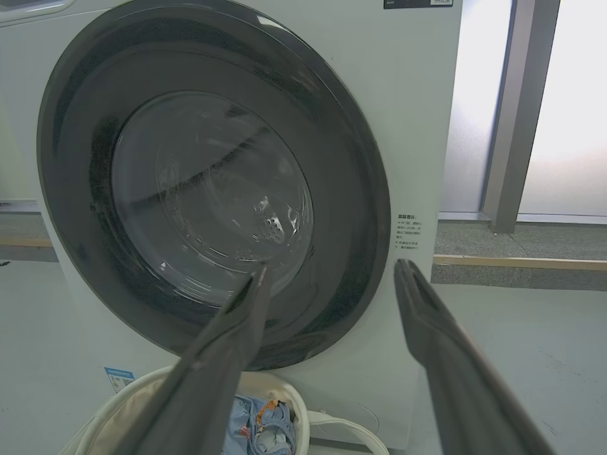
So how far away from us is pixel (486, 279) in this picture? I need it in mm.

Approx. 1043 millimetres.

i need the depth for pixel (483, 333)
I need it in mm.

Approx. 834 millimetres.

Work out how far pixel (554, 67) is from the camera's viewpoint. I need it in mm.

Approx. 1018 millimetres.

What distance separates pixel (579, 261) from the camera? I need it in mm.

Approx. 947 millimetres.

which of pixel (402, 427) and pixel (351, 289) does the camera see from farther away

Pixel (402, 427).

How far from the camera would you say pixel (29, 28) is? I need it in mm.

Approx. 420 millimetres.

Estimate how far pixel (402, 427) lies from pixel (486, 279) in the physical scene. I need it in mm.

Approx. 735 millimetres.

